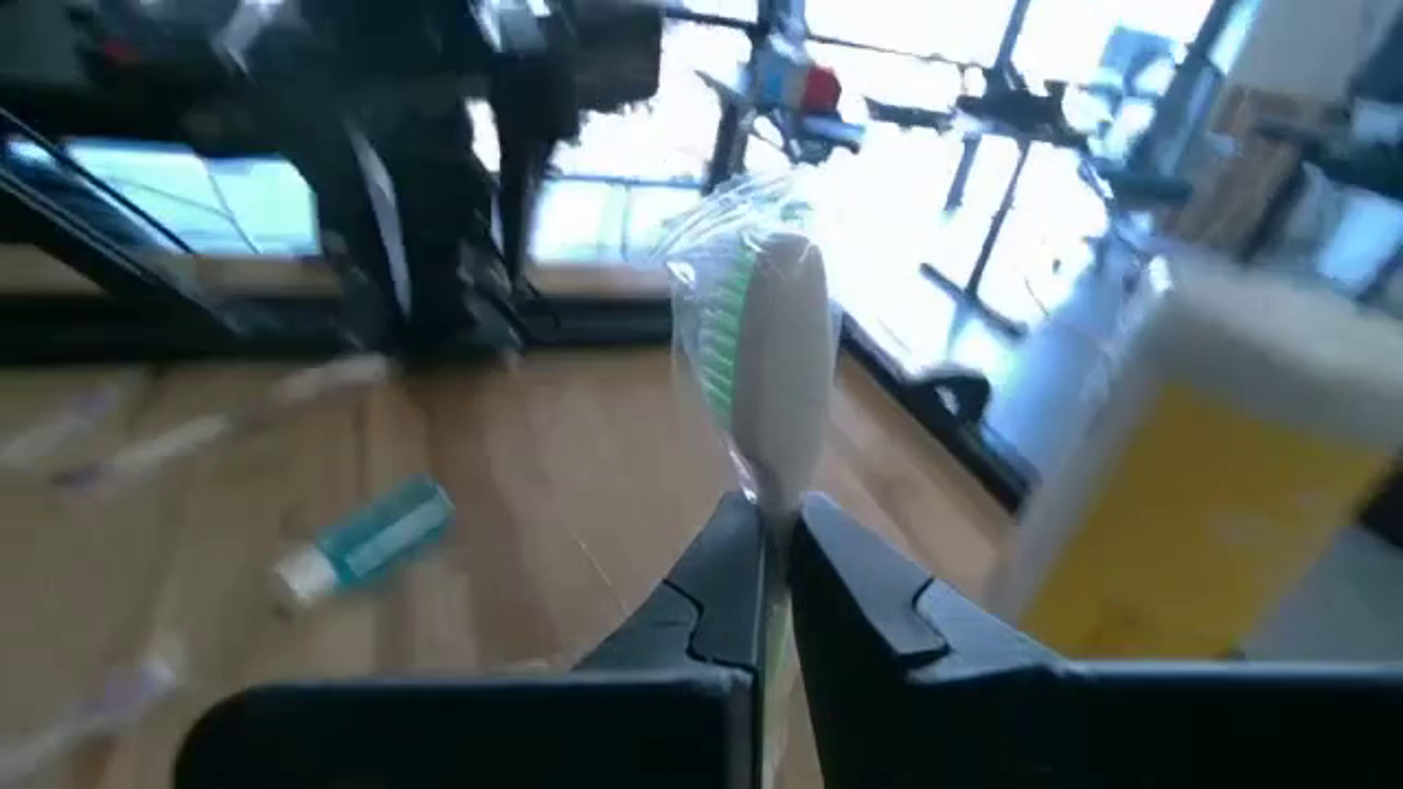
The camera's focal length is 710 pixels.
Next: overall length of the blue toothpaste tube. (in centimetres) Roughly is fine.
9
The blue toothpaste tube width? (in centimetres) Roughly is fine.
3
